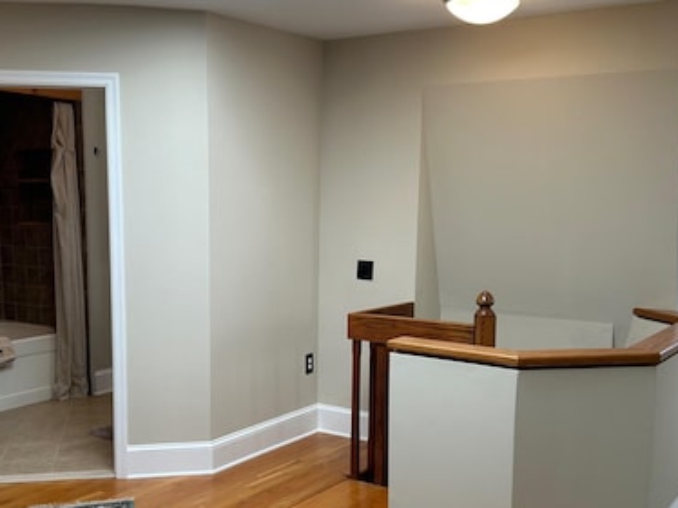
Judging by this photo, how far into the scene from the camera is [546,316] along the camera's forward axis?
15.4 feet

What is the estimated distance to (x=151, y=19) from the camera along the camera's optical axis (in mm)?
4205

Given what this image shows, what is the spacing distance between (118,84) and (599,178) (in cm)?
247

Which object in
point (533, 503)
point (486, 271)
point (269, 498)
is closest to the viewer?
point (533, 503)

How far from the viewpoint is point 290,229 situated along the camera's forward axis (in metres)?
4.99

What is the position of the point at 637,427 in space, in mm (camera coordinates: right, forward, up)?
(1133, 3189, -663)

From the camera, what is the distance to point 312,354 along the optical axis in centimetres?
523

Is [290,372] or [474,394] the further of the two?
[290,372]

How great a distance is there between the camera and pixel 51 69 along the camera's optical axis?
407 centimetres

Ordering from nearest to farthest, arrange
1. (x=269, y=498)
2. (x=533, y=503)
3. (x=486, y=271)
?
(x=533, y=503), (x=269, y=498), (x=486, y=271)

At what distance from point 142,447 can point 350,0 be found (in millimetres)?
2499

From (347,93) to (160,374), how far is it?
2047 mm

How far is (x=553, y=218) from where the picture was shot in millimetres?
4470

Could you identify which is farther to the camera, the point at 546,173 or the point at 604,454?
the point at 546,173

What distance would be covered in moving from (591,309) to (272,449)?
6.49 feet

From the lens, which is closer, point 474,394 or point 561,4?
point 474,394

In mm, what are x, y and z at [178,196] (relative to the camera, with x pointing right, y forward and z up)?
(-839, 4288, 297)

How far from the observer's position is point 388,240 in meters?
4.97

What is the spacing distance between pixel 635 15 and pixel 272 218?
7.00 ft

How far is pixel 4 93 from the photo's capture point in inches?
258

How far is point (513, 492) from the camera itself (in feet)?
10.2

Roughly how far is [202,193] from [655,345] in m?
2.30

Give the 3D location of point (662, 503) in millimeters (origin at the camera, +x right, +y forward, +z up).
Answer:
(1329, 3428, -1029)
